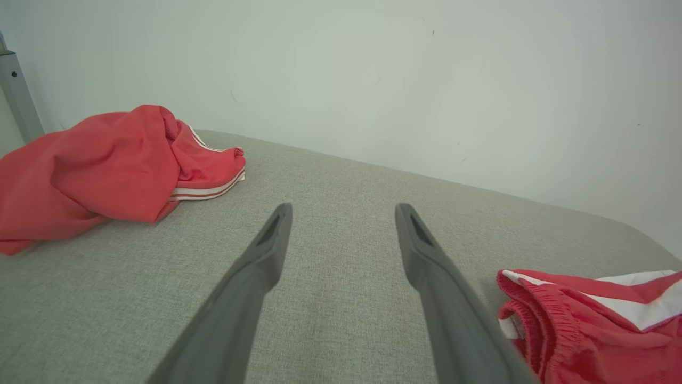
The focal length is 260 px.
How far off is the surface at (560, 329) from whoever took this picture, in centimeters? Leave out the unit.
17.6

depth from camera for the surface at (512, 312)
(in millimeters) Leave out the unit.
215

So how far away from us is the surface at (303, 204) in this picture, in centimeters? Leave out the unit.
30.7

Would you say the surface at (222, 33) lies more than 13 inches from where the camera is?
Yes

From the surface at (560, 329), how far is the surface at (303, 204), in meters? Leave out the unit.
0.250

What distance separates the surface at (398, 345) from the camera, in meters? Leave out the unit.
0.195

